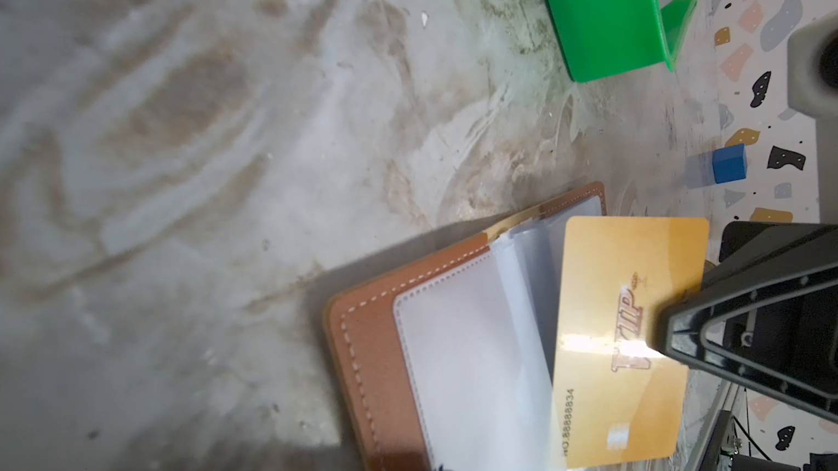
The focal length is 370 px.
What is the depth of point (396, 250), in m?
0.10
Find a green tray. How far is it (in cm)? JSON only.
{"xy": [616, 32], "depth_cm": 15.2}
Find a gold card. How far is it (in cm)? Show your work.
Location: (631, 260)
Opposite edges: (618, 462), (637, 217)
Span in the image = √((637 − 618)² + (462 − 217)²) = 246 px
Real span ≈ 8.7 cm
Depth = focal length × real span / span in the image = 370 × 8.7 / 246 = 13.1 cm
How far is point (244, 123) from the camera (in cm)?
7.3
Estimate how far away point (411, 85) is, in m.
0.10
